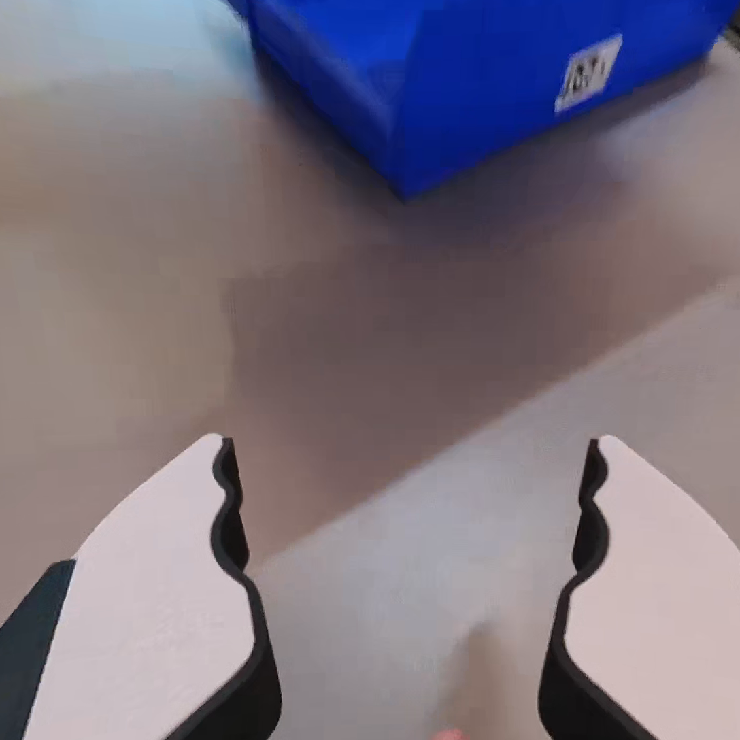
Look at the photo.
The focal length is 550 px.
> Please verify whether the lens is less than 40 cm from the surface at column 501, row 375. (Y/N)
Y
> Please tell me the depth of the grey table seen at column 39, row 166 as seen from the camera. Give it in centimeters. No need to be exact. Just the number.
36
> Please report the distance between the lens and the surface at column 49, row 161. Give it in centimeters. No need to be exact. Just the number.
36
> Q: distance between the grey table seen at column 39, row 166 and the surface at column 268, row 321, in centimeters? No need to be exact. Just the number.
17
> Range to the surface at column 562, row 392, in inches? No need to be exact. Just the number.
11
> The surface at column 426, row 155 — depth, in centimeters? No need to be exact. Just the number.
33
